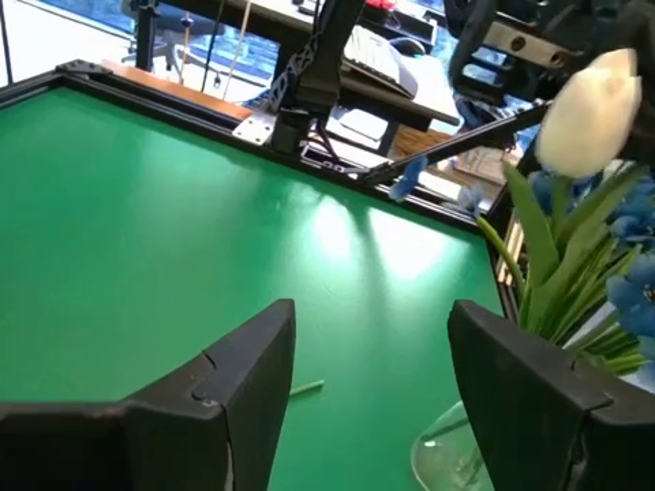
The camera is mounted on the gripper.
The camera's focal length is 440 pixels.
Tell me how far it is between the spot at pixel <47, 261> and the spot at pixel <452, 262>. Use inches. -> 20 inches
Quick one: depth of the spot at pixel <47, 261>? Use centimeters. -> 41 centimeters
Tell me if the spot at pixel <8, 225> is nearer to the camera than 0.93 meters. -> yes
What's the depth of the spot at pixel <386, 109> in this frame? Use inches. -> 40 inches
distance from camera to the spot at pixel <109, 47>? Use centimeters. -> 314 centimeters
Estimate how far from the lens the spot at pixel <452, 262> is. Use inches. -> 25 inches
